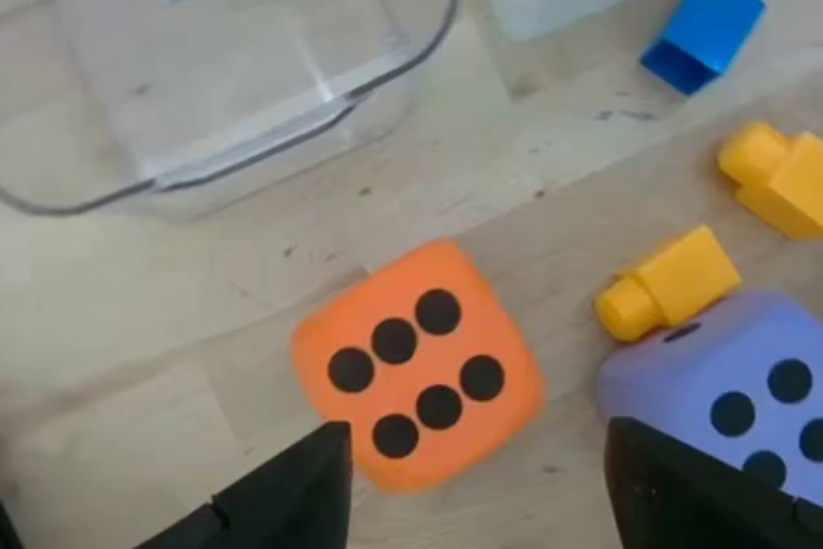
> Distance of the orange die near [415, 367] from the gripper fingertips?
12.6 cm
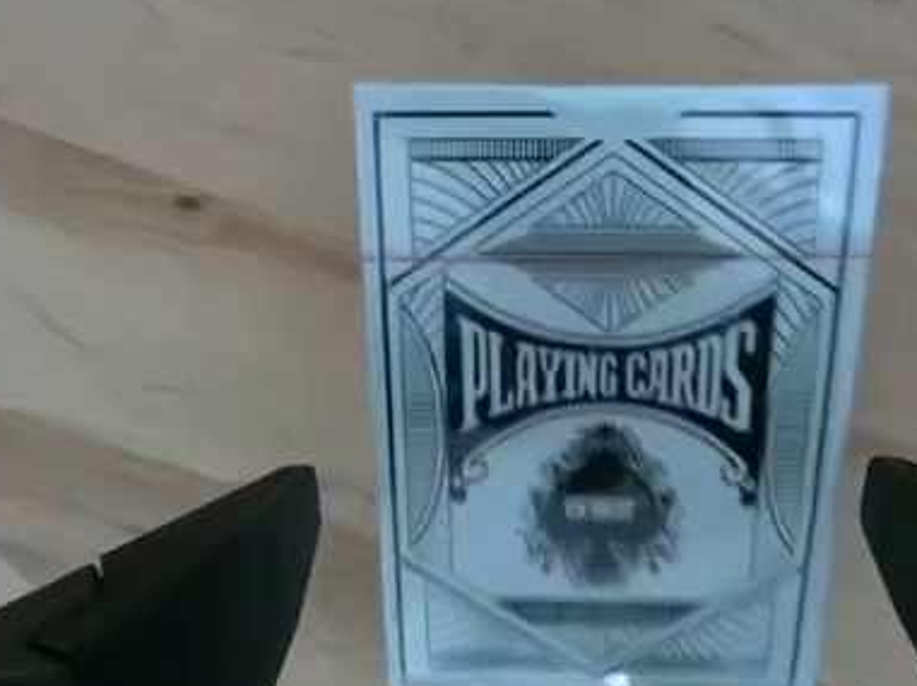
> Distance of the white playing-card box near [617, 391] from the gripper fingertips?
1.5 cm
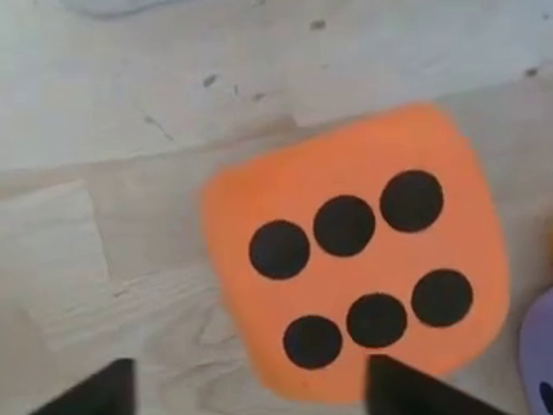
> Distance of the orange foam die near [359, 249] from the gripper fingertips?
5.6 cm
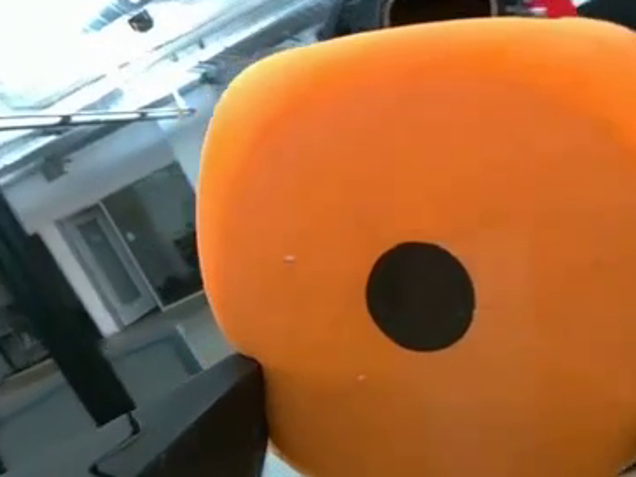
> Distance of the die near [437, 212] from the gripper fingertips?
3.8 cm
